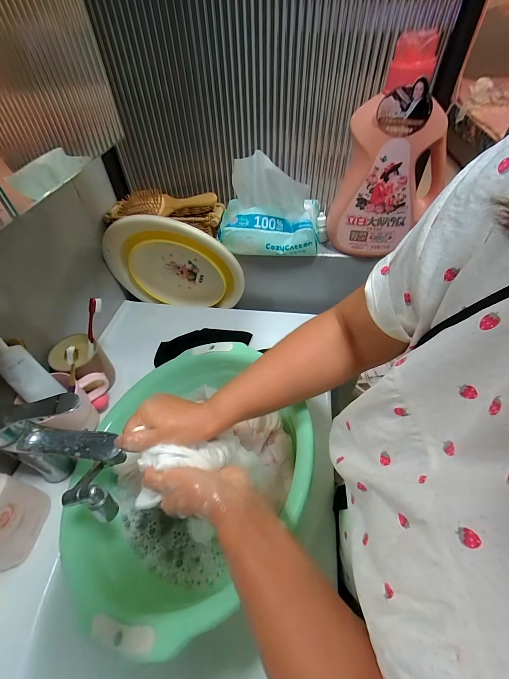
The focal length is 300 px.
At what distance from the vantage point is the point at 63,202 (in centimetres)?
52.1

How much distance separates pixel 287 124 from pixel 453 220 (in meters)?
0.48

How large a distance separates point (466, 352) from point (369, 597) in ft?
0.56

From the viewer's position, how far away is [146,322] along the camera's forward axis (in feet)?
2.05

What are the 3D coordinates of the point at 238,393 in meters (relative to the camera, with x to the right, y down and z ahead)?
(-0.018, 0.060, 0.331)

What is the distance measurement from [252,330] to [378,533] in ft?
1.58

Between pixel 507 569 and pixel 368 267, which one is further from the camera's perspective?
pixel 368 267

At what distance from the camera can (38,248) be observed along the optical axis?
1.856 ft

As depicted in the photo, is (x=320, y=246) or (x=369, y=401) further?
(x=320, y=246)

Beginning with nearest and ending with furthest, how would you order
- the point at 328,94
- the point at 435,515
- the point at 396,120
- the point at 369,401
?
the point at 435,515, the point at 369,401, the point at 396,120, the point at 328,94

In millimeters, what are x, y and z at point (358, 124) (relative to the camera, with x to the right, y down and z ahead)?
(163, -337, 465)

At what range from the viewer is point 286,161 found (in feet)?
2.01

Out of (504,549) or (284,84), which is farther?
(284,84)

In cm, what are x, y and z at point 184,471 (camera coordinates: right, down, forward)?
(-6.9, 12.8, 28.8)

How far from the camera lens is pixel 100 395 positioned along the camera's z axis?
0.50 metres

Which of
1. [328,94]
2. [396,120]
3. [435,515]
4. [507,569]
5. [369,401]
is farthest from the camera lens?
[328,94]

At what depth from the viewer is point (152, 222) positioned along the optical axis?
53.0cm

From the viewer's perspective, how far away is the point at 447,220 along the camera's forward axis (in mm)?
211

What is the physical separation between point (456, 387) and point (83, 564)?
1.562 feet

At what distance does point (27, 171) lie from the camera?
1.793 ft

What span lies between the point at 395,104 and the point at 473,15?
5.34 inches

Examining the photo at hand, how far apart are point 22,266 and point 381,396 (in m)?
0.69

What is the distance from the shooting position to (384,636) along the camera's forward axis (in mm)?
158
